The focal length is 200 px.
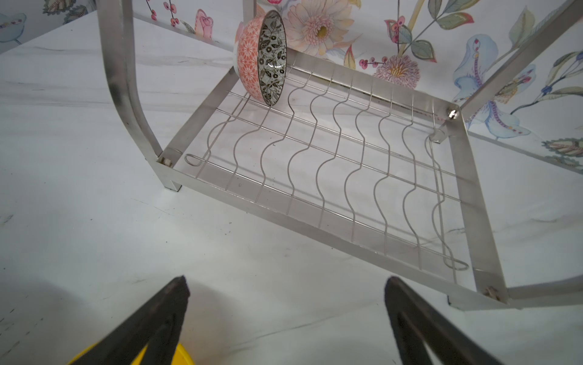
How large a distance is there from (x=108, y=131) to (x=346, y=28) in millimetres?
444

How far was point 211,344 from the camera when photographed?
0.20m

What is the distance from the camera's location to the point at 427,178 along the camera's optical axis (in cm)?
33.4

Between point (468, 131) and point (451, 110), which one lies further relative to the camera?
point (468, 131)

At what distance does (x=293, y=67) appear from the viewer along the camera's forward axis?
0.41m

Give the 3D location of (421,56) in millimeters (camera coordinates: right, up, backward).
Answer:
(264, 214, -394)

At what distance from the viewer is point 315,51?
0.44 m

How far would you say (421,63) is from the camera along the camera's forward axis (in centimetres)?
40.0

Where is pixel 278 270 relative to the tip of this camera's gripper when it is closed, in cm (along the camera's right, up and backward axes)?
(-0.8, -5.3, -14.3)

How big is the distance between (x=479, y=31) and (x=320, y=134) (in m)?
0.32

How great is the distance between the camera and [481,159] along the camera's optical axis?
0.39 m

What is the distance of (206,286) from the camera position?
220 millimetres

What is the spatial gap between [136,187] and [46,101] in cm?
22.2

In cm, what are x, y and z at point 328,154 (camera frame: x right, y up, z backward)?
(6.8, 3.0, -32.2)

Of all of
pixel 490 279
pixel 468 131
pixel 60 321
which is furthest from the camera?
pixel 468 131

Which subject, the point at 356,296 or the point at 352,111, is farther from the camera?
the point at 352,111

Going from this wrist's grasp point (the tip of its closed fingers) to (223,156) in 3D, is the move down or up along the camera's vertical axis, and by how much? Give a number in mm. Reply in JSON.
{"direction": "up", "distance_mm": 78}

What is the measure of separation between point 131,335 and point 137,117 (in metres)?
0.16

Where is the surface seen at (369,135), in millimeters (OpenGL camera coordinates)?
(152, 67, -368)

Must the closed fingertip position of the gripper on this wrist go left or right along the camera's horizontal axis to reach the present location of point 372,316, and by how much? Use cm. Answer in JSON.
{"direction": "right", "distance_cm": 9.8}

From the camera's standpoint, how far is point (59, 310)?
0.636 feet

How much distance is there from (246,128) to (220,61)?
198mm

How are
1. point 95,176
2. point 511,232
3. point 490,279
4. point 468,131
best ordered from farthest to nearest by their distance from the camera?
point 468,131, point 511,232, point 95,176, point 490,279

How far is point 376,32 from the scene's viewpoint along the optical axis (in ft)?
1.27

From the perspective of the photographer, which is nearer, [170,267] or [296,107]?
[170,267]

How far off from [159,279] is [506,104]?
2.133 ft

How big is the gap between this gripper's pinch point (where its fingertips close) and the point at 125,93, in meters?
0.18
